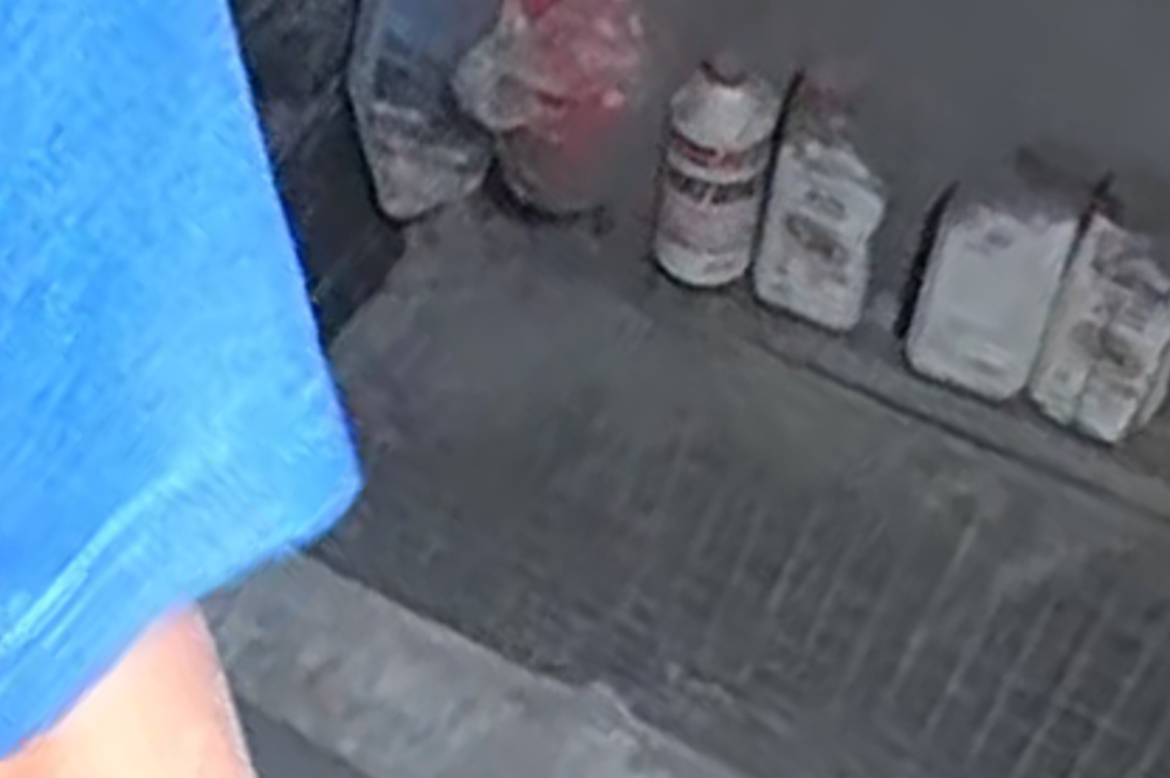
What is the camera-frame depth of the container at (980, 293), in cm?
159.2
